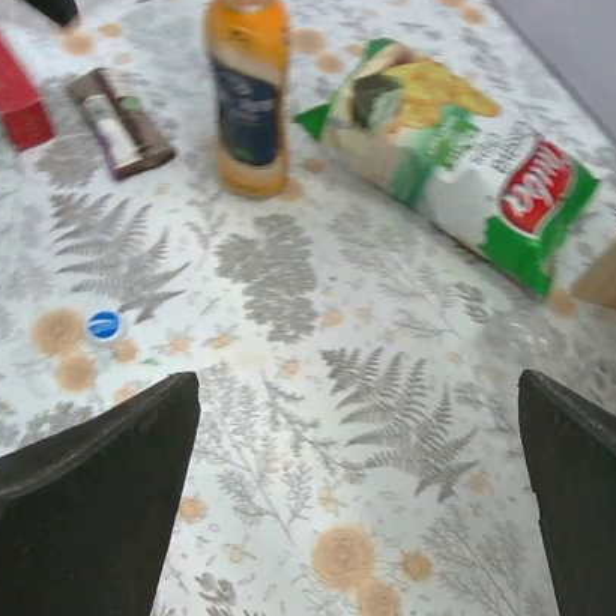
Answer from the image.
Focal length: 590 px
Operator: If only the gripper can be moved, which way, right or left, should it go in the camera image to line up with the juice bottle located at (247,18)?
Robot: left
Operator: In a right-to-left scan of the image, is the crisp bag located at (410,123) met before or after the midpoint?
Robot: before
